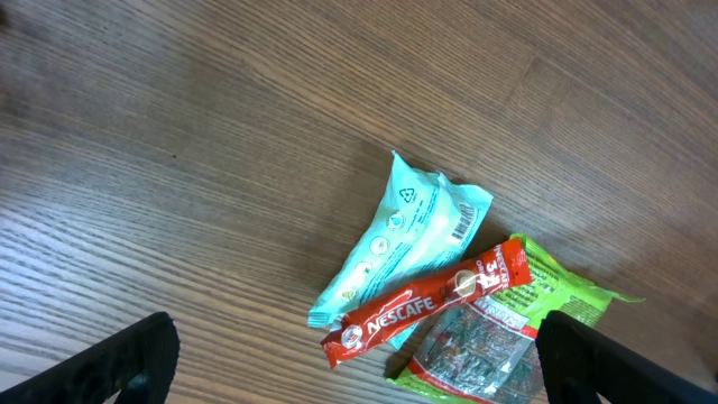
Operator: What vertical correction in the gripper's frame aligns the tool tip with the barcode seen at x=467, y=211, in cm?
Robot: The up/down offset of the barcode seen at x=467, y=211 from the tool axis, in the end effector's frame, is 3.9 cm down.
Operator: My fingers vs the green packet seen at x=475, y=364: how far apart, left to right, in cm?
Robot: Looks like 9.2 cm to the right.
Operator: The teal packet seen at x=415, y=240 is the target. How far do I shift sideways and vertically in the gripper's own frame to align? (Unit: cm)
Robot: Go 3.6 cm to the right and 5.0 cm down.
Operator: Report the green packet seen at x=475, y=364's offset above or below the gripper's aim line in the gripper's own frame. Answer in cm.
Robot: You'd move 16.8 cm down.
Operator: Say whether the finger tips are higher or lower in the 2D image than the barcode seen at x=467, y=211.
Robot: In the 2D image, the finger tips appear lower than the barcode seen at x=467, y=211.
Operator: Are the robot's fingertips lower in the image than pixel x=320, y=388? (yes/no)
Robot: No.
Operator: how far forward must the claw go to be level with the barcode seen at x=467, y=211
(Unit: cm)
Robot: Around 14.2 cm forward.
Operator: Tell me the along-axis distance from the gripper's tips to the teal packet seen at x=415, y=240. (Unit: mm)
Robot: Approx. 124 mm.
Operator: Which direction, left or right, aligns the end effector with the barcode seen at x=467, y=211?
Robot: That's right.
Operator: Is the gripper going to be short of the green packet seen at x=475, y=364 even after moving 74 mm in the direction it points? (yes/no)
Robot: yes
